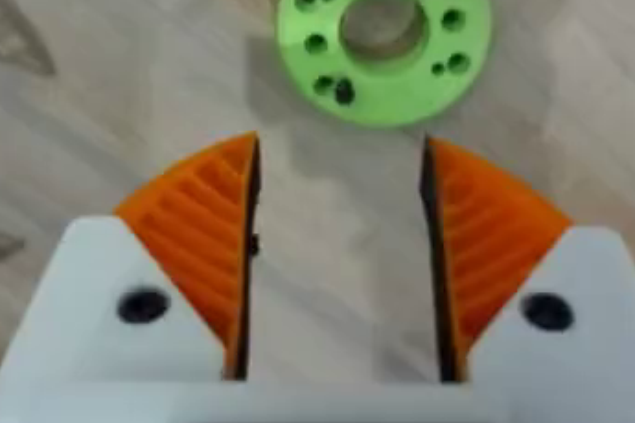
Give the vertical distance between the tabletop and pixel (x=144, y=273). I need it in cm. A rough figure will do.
Its height is 19 centimetres.
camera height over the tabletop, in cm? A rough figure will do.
It's 29 centimetres up.
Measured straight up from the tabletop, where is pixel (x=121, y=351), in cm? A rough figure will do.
It's 21 centimetres up.
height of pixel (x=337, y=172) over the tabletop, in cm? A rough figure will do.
It's 0 centimetres up.
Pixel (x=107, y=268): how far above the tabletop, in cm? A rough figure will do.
It's 19 centimetres up.
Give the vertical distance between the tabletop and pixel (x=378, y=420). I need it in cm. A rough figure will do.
It's 23 centimetres up.
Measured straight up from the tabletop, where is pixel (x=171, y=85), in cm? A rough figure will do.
Its height is 0 centimetres.
